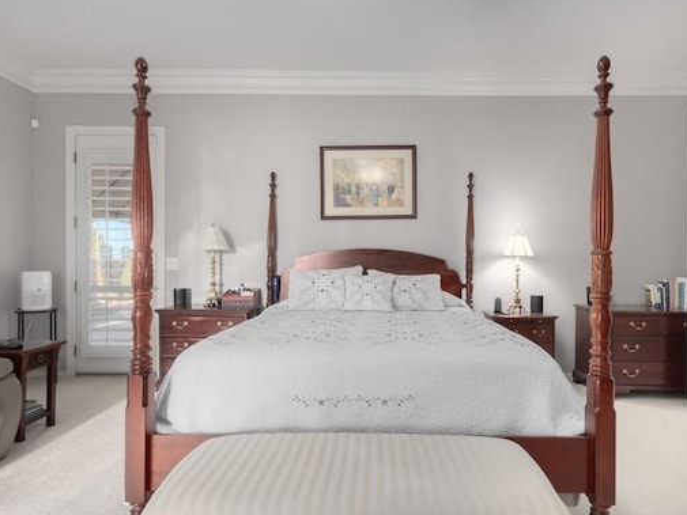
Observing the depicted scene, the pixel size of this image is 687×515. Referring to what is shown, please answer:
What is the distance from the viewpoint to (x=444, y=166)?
15.5 ft

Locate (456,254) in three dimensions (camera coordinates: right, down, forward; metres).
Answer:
(1.14, -0.03, 4.72)

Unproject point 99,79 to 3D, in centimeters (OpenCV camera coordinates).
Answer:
(-240, -176, 483)

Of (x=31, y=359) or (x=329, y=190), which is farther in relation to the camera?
(x=329, y=190)

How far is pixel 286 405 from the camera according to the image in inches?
83.2

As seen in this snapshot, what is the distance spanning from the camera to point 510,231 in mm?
4690

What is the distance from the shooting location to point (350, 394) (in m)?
2.11

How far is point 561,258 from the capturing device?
15.3 ft

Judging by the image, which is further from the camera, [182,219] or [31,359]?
[182,219]

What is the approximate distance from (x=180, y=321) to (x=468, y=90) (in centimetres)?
355

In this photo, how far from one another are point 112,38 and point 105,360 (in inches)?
120

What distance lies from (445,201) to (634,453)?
2.70 meters

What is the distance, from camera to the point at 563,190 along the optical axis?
465 cm

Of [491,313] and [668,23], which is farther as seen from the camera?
[491,313]

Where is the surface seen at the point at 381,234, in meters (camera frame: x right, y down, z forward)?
(0.39, -0.23, 4.77)

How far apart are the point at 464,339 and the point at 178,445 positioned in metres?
1.45

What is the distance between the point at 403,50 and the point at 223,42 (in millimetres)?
1547

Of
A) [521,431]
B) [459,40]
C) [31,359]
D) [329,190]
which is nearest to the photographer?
[521,431]

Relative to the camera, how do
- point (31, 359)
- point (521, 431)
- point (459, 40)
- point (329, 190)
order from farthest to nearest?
point (329, 190) > point (459, 40) > point (31, 359) > point (521, 431)

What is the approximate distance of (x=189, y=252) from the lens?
486 cm

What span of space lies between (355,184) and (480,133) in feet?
4.44

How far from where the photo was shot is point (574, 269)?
4.64 meters

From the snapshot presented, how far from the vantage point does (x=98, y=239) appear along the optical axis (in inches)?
193
